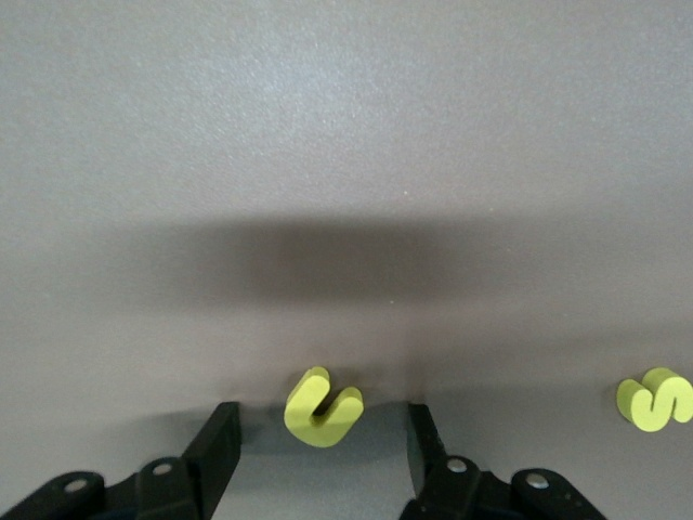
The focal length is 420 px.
Input: Compute the depth of the spot at pixel 586,211 in camera coordinates.
Output: 14.3 cm
Input: What depth does the camera see the spot at pixel 649,129 at?
Output: 13.9 cm
Input: Measure the straight-line distance from the spot at pixel 586,211 to the spot at pixel 649,129.
Output: 3.3 cm
Input: Determine whether the spot at pixel 437,379 or the spot at pixel 244,67 is closer to the camera.
Output: The spot at pixel 244,67
Input: Distance of the spot at pixel 556,268 from the lens?
Output: 14.6 cm
Input: What distance is the spot at pixel 27,152 from the camera at?
Output: 12.8 cm
Input: What distance separates the spot at pixel 466,180 from the camera?
Output: 13.8 cm
Input: Tell me the distance between the spot at pixel 556,268 and the spot at pixel 437,379.
Output: 5.7 cm
